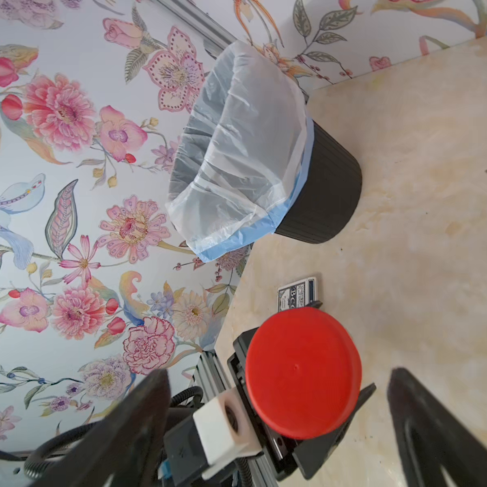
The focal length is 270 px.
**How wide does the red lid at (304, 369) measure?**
67 mm

